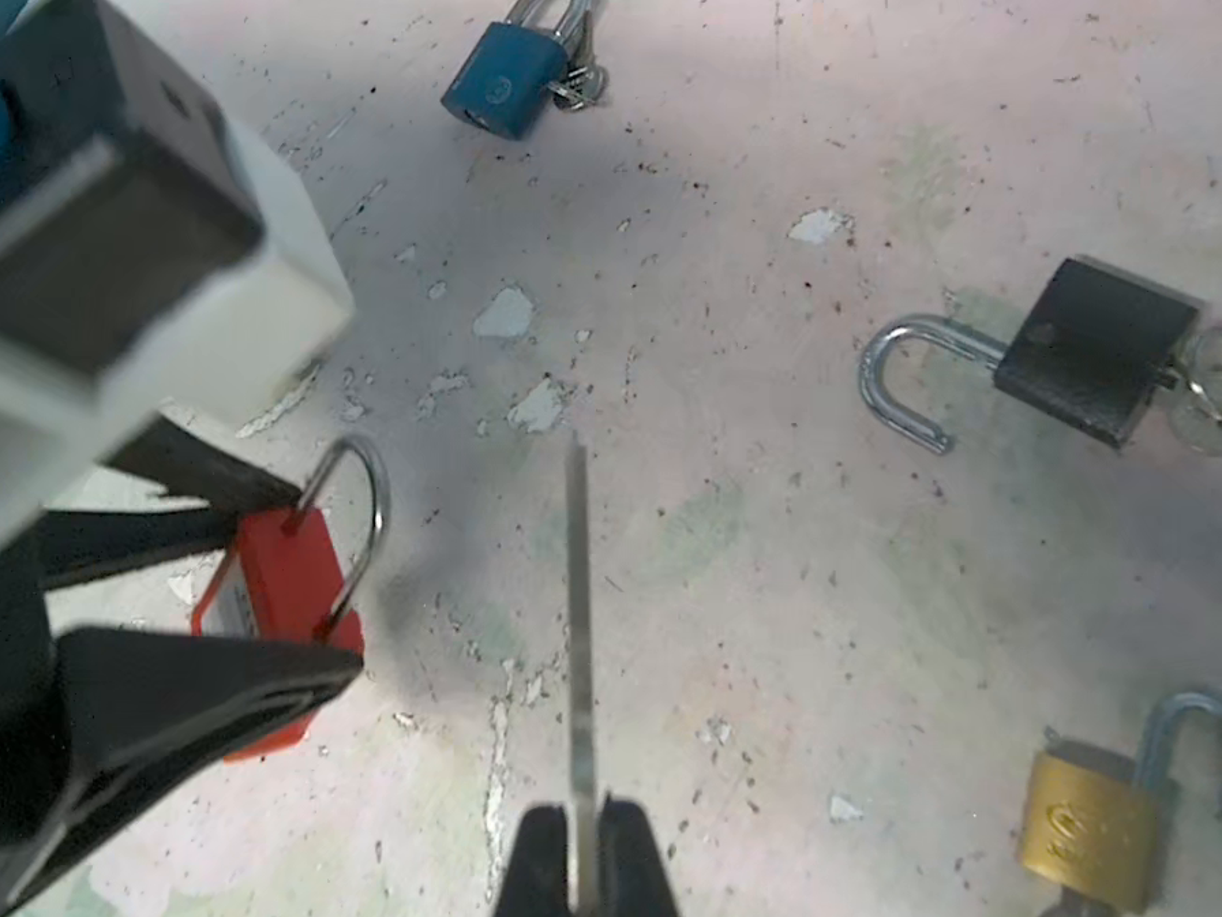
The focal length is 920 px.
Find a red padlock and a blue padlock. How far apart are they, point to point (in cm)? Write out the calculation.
Red padlock: pixel (282, 590), depth ≈ 20.9 cm
Blue padlock: pixel (528, 67), depth ≈ 32.1 cm
Difference in the image plane ≈ 14.9 cm
Depth difference = 32.1 - 20.9 = 11.2 cm
Total distance = √(difference in the image plane² + depth difference²) = √(14.9² + 11.2²) = 18.6 cm
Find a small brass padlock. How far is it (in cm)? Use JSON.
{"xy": [1091, 818], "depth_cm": 17.1}
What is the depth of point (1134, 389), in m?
0.193
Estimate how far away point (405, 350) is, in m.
0.312
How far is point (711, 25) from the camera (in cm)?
30.7
